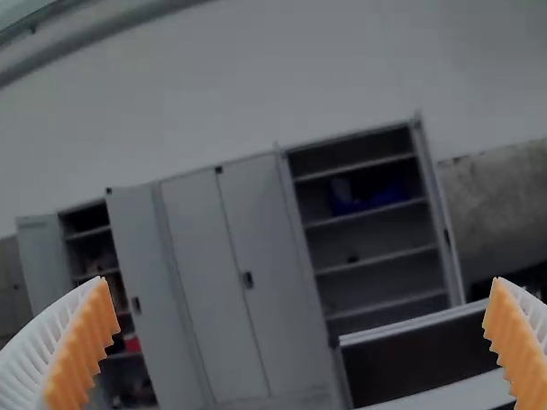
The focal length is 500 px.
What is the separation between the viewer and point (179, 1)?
421.0 centimetres

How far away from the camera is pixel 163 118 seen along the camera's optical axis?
4159mm

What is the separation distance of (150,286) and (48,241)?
1115mm

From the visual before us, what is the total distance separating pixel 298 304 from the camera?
12.020 feet

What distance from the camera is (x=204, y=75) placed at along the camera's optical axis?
4138 mm

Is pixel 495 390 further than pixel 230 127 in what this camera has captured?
No

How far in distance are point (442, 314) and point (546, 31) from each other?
3.601 m

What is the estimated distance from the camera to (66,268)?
13.167 ft

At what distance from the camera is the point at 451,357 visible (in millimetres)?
1615

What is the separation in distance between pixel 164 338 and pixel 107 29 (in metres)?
2.926

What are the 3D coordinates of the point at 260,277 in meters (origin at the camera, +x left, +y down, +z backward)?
(0.097, 0.550, -3.728)

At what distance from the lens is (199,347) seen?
149.12 inches

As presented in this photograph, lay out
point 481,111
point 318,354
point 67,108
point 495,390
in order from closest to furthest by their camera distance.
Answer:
1. point 495,390
2. point 318,354
3. point 481,111
4. point 67,108

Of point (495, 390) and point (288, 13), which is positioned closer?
point (495, 390)

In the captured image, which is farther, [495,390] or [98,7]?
[98,7]

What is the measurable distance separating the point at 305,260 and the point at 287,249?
18.2cm

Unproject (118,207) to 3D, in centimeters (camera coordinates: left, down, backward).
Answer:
(116.9, 1.8, -356.1)

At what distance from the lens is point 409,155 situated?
365.0 cm

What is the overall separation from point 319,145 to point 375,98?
644mm

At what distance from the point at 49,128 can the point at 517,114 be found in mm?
4391

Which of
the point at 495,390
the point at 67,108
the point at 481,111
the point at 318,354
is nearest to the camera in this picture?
the point at 495,390

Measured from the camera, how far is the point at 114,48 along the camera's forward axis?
168.31 inches

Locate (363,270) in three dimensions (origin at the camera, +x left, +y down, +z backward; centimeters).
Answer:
(-72.1, 52.9, -392.6)
